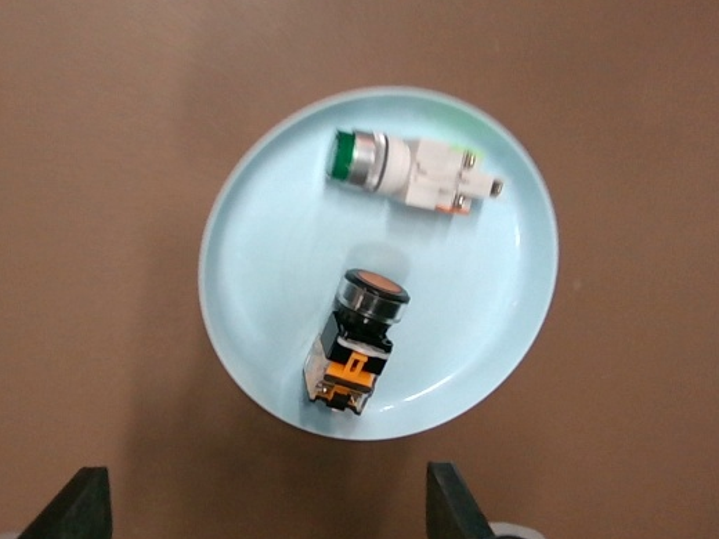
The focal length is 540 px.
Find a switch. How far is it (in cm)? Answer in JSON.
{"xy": [360, 337], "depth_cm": 26.0}
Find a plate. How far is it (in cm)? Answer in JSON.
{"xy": [267, 254], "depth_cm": 27.4}
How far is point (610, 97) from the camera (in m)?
0.28
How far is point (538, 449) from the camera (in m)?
0.34
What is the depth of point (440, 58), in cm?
26.1
